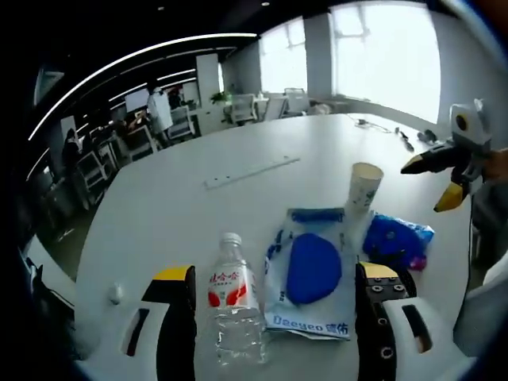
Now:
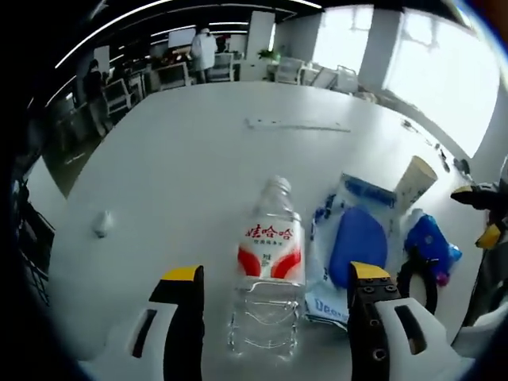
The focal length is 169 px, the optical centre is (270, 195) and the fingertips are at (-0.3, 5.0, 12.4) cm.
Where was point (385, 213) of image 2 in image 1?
[334, 229]
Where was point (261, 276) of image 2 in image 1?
[220, 306]
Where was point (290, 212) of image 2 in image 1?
[238, 259]
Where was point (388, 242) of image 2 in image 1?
[341, 255]
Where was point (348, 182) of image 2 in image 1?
[294, 214]
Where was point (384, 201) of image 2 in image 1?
[332, 218]
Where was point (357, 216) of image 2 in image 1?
[306, 241]
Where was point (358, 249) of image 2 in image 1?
[311, 269]
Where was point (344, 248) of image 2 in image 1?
[297, 272]
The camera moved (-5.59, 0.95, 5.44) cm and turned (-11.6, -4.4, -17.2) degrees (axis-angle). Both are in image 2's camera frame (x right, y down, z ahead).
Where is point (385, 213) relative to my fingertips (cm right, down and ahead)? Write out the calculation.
Same point in image 1: (334, 229)
Lens distortion: too large to triangulate
Estimated depth ≈ 20.6 cm
Right of the camera ≈ 17.0 cm
Down from the camera ≈ 2.6 cm
Offset = (right, down, depth) - fingertips = (17.0, 2.6, 20.6) - (-0.3, 5.0, 12.4) = (17.3, -2.4, 8.2) cm
If I closed now, would that point be between the fingertips? no
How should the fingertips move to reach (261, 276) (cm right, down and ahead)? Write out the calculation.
Same point in image 1: (220, 306)
Lens distortion: too large to triangulate
Estimated depth ≈ 9.9 cm
Right of the camera ≈ -0.6 cm
Down from the camera ≈ 5.2 cm
Offset = (right, down, depth) - fingertips = (-0.6, 5.2, 9.9) - (-0.3, 5.0, 12.4) = (-0.3, 0.2, -2.5) cm
If I closed now, would that point be between the fingertips? maybe
